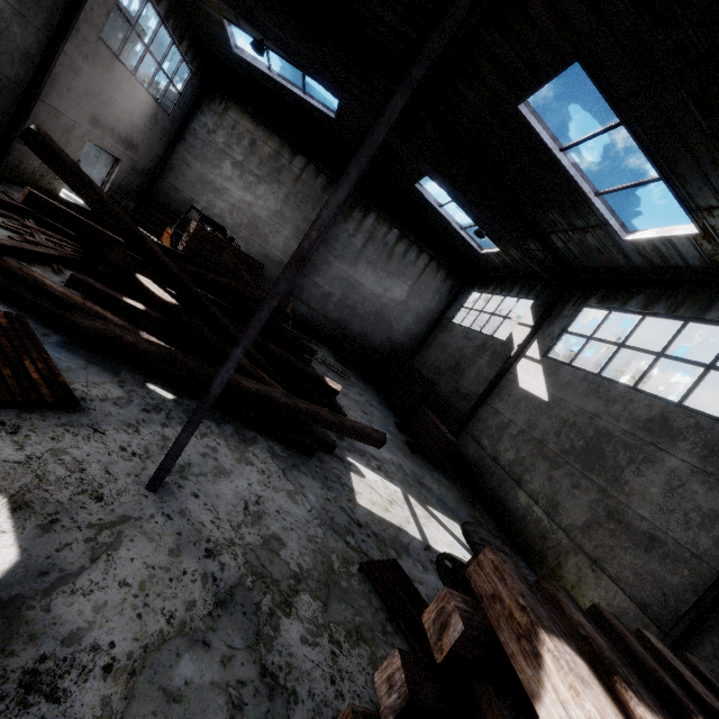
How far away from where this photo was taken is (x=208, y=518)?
151 inches

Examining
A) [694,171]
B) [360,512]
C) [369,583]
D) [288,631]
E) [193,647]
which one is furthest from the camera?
[694,171]

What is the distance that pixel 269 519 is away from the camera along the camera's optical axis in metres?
4.41

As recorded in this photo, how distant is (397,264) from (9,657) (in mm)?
19287

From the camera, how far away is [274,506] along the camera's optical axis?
4.71 m

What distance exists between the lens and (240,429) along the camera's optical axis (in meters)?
5.93

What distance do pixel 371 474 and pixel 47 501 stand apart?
555cm

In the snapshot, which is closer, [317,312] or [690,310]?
[690,310]

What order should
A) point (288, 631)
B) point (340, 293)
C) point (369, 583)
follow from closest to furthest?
point (288, 631)
point (369, 583)
point (340, 293)

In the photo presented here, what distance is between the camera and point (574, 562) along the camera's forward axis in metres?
7.62

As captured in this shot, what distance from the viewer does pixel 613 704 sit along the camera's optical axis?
1.44 metres

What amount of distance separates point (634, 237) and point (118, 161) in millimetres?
17901

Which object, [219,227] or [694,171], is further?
[219,227]

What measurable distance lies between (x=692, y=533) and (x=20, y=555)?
30.0 feet

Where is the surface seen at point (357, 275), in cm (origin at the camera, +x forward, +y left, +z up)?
(1945, 9, 453)

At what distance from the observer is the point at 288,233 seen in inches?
725

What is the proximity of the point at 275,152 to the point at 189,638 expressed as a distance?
19318mm

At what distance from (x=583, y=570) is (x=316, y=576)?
6388 mm

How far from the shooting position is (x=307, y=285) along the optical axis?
755 inches

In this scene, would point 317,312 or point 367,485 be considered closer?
point 367,485

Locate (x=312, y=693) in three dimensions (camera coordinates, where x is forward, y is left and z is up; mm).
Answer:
(2896, 376, -2693)

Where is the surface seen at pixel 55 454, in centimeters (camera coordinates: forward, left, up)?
(340, 288, -90)

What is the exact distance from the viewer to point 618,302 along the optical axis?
1041 centimetres
